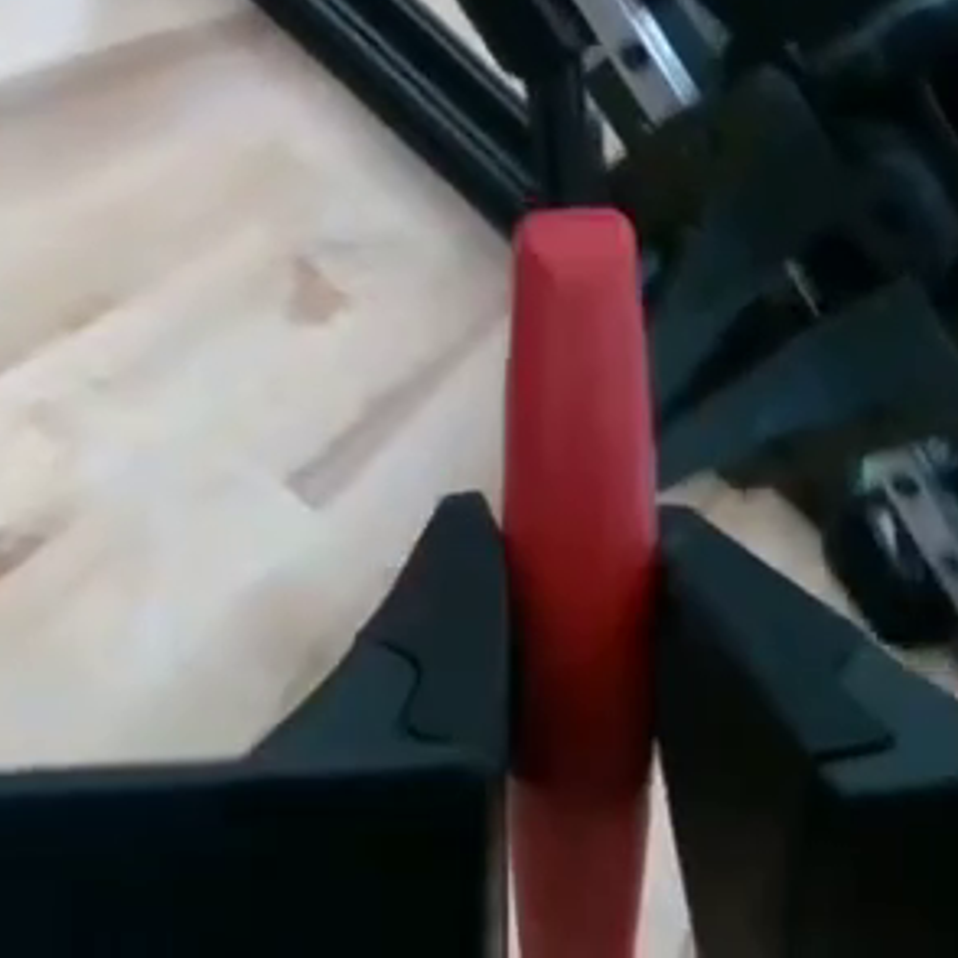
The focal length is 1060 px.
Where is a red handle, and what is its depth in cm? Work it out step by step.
Pixel: (584, 500)
Edge pixels: (513, 583), (653, 583)
Apparent span = 653 - 513 = 140 px
Actual span: about 1.2 cm
Depth = focal length * actual span / apparent span = 1060 * 1.2 / 140 = 9.1 cm
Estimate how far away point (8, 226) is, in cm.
31.2
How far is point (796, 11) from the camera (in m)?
0.208
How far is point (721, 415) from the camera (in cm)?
17.5
